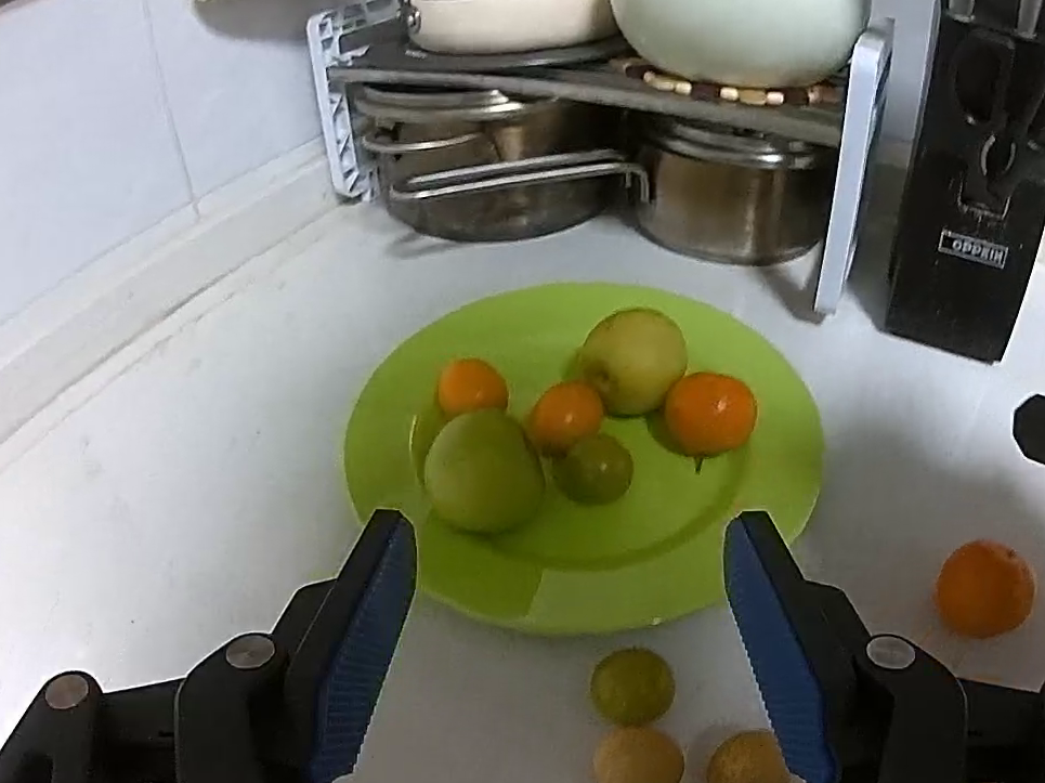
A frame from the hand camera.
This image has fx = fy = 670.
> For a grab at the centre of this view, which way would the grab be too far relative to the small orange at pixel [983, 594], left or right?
Left.
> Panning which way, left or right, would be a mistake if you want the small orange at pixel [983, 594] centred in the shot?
Left.
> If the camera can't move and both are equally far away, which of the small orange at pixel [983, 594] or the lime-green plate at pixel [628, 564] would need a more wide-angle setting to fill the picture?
The lime-green plate.
